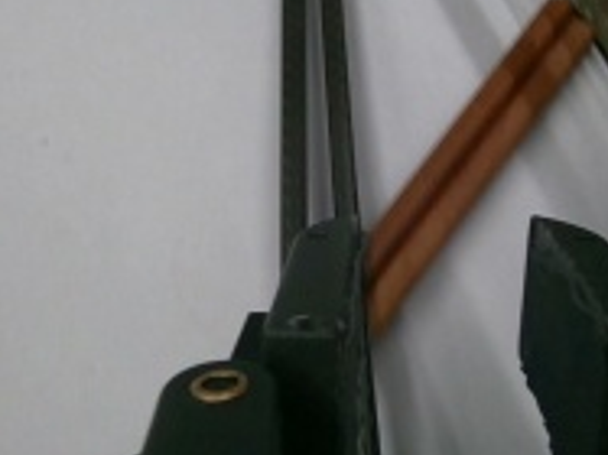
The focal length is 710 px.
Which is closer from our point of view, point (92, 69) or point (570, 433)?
point (570, 433)

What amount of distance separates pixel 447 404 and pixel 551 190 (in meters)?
0.053

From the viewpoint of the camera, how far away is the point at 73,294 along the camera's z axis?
154 mm

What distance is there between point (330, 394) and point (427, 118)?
0.102 metres

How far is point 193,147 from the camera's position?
165mm

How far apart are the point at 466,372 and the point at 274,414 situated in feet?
0.265

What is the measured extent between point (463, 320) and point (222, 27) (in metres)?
0.093

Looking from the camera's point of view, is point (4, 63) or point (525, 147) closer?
point (525, 147)

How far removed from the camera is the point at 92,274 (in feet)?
0.509

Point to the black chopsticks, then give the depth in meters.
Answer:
(297,43), 0.169 meters

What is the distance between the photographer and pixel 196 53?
0.175 meters

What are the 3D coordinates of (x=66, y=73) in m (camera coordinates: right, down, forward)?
(-0.057, -0.037, 0.176)

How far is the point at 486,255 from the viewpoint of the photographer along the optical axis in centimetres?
14.8

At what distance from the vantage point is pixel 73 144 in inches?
6.61

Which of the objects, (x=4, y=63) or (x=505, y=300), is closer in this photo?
(x=505, y=300)

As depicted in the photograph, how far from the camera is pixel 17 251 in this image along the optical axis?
15.9 cm

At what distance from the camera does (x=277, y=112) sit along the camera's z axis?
0.166 metres

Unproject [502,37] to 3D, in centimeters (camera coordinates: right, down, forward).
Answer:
(4.9, -4.7, 16.9)
